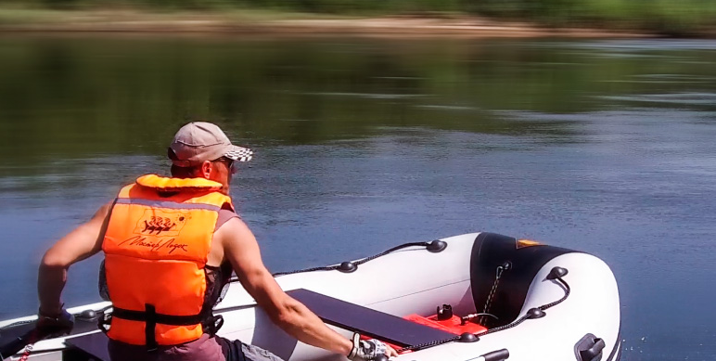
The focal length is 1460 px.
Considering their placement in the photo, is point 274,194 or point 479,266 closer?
point 479,266

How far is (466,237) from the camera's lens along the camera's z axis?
22.3ft

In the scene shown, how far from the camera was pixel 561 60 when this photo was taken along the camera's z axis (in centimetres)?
2963

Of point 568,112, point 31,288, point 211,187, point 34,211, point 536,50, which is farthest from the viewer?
point 536,50

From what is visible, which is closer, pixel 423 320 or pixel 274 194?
pixel 423 320

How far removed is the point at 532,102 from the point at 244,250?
16179 mm

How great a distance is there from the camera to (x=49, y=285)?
14.3 ft

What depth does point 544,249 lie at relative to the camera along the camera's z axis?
257 inches

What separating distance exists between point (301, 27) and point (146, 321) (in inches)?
1340

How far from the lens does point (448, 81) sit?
926 inches

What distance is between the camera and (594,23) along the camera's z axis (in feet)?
137

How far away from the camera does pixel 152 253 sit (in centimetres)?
408

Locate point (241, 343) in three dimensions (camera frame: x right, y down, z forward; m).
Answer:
(-0.37, 0.53, 4.70)

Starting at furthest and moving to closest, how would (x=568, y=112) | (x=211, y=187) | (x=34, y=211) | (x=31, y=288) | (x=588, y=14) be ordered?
(x=588, y=14), (x=568, y=112), (x=34, y=211), (x=31, y=288), (x=211, y=187)

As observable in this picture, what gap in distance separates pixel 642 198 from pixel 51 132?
676cm

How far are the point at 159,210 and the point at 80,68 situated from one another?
20.4 metres

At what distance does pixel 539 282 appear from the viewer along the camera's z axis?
6124 mm

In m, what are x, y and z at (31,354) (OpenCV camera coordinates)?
(-1.09, 0.58, 4.92)

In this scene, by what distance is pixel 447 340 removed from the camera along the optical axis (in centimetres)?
542

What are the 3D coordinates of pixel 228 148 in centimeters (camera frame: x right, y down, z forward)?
(-37, -9, 420)

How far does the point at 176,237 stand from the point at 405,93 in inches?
670

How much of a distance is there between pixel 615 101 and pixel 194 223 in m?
16.6

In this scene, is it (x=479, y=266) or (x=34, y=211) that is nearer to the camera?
(x=479, y=266)
